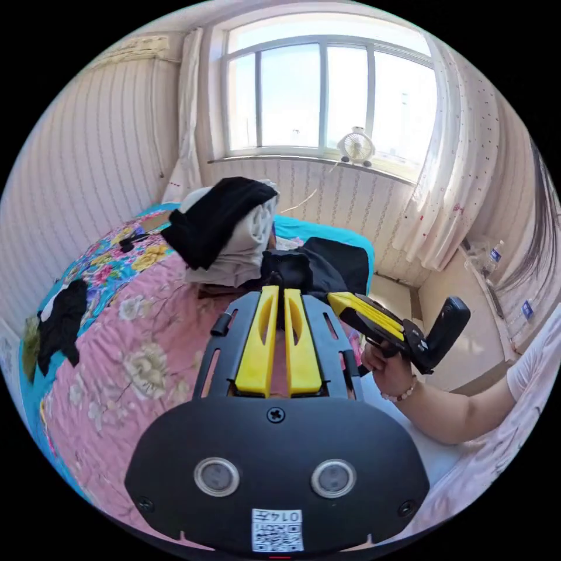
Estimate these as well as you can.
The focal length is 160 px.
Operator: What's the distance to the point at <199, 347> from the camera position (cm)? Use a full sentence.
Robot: From the look of it, the point at <199, 347> is 40.1cm from the camera.
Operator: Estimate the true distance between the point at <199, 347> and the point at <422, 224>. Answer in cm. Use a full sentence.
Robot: The 3D distance between the point at <199, 347> and the point at <422, 224> comes to 153.3cm.
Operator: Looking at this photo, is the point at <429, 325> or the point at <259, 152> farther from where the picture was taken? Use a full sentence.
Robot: In this photo, of the point at <429, 325> and the point at <259, 152>, the more distant one is the point at <259, 152>.
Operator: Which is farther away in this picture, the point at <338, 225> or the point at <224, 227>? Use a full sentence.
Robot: Between the point at <338, 225> and the point at <224, 227>, the greater distance from the camera belongs to the point at <338, 225>.
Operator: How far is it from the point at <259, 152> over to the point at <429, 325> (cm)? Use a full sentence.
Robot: The point at <259, 152> and the point at <429, 325> sit about 225.9cm from each other.
